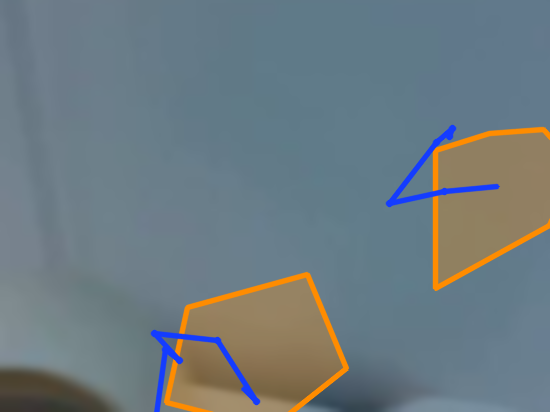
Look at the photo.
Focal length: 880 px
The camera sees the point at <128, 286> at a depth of 66.3 cm.
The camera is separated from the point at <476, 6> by 46.9 cm.
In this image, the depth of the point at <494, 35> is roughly 47.7 cm.
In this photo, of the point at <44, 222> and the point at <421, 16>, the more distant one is the point at <44, 222>.
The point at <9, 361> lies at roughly 70.1 cm from the camera.
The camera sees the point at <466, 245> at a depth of 57.4 cm.
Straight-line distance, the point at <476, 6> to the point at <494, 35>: 1.9 cm.
